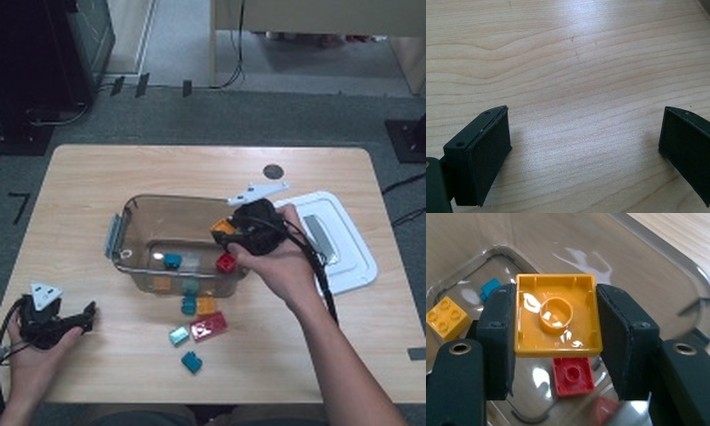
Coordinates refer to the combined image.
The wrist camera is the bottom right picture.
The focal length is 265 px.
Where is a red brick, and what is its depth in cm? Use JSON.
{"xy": [572, 375], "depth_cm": 22.7}
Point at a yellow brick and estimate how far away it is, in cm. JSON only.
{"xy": [447, 318], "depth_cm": 25.3}
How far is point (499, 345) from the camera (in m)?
0.071
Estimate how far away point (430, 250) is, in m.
0.275
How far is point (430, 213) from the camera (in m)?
0.247
